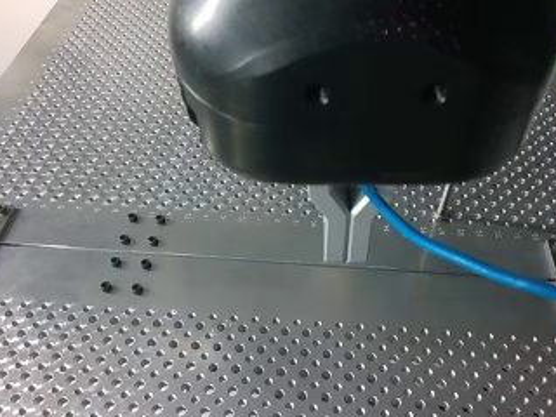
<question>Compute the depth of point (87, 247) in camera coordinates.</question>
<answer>That's 561 millimetres.</answer>
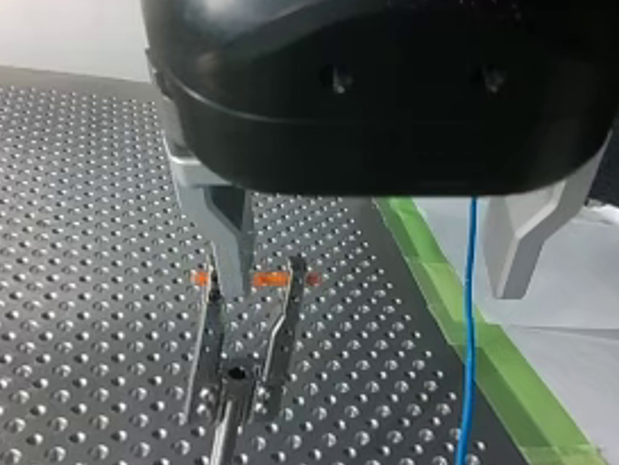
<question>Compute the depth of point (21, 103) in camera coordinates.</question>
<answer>That's 697 millimetres.</answer>
